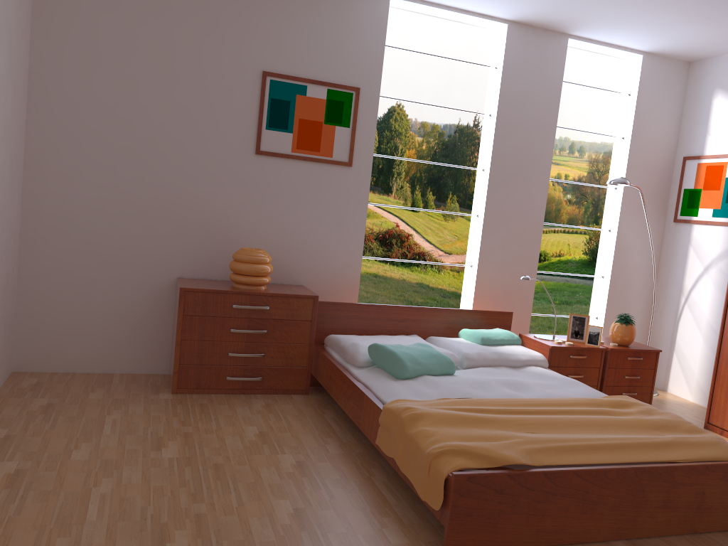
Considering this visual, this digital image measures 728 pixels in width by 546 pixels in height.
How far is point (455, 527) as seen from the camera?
219 cm

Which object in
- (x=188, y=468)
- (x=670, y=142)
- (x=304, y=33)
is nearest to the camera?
(x=188, y=468)

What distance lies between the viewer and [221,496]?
2.45 metres

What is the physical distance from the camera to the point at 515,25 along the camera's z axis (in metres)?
4.46

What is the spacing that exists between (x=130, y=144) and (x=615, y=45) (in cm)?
355

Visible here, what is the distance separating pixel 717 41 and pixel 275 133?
3146 millimetres

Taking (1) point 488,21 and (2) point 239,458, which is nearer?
(2) point 239,458

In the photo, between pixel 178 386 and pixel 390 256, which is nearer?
pixel 178 386

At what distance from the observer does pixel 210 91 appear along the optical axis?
3.86 meters

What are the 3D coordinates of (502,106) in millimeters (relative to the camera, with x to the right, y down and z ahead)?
(993, -1192, 4506)

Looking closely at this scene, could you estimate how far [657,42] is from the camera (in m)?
4.57

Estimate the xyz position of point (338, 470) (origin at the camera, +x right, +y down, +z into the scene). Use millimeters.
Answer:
(-116, 882, 2808)

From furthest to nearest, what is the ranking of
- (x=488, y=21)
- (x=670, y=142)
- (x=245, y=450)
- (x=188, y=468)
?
(x=670, y=142) > (x=488, y=21) > (x=245, y=450) > (x=188, y=468)

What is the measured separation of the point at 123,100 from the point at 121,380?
5.44ft

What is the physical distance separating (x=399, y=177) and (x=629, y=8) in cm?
296

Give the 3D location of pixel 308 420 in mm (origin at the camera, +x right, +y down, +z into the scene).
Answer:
(-299, 801, 3422)

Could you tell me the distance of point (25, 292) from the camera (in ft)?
12.1

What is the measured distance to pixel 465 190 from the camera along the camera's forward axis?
6.70 metres

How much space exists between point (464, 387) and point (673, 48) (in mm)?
3216

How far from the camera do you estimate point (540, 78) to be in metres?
4.58

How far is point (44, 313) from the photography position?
12.2ft

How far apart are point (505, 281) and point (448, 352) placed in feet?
3.85

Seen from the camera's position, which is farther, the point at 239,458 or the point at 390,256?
the point at 390,256
